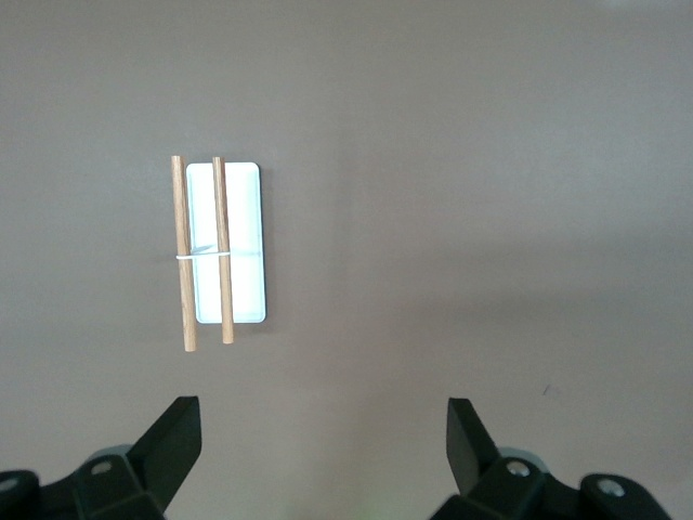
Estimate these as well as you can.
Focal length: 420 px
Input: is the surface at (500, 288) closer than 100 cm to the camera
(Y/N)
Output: Y
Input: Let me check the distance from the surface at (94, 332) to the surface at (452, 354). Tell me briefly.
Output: About 56.4 cm.
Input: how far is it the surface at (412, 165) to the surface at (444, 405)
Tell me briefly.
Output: Somewhere around 38.4 cm.
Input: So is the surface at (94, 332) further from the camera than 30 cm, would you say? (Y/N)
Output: Y
